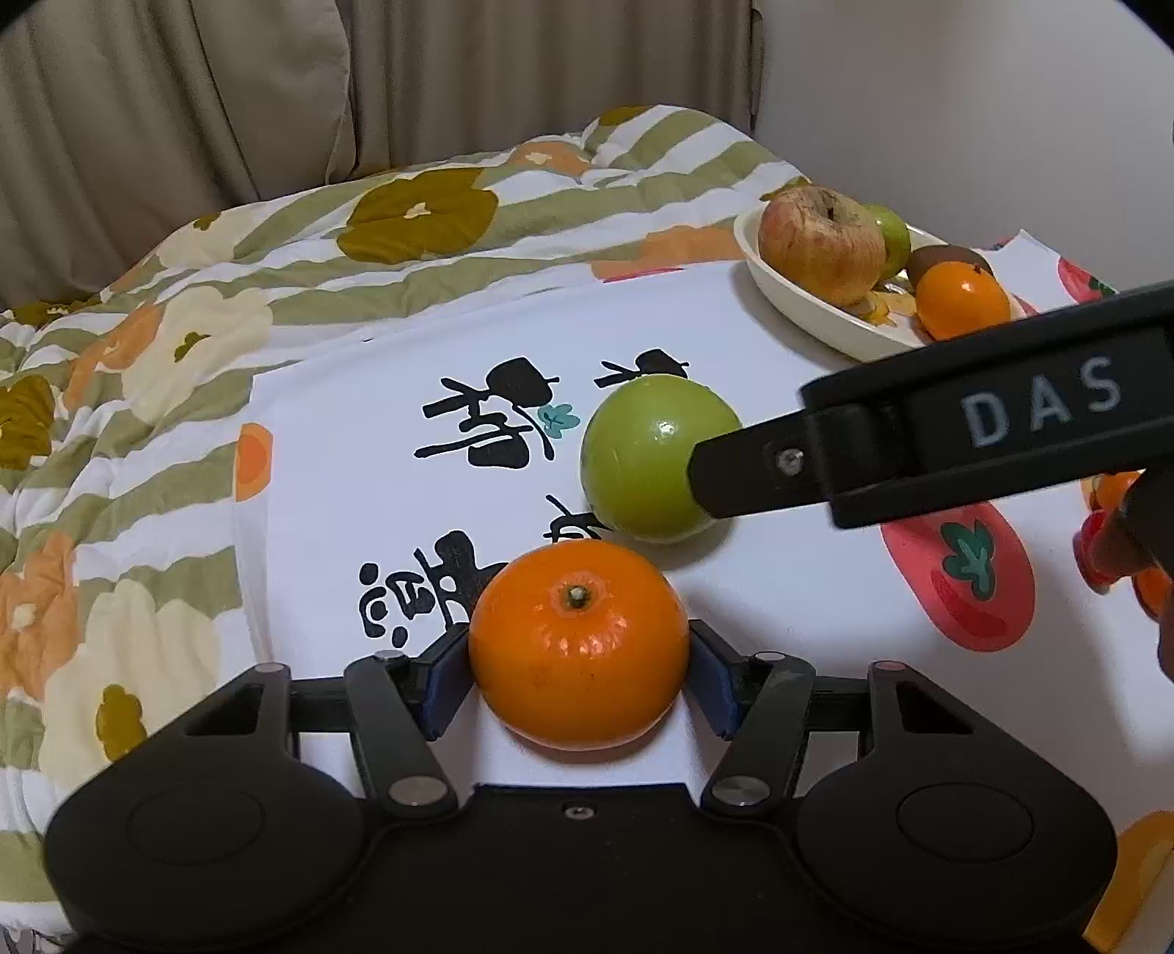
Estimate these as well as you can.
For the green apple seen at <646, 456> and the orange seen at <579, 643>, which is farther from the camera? green apple
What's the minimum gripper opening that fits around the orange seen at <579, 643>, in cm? 5.4
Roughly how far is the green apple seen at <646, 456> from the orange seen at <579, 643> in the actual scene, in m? 0.064
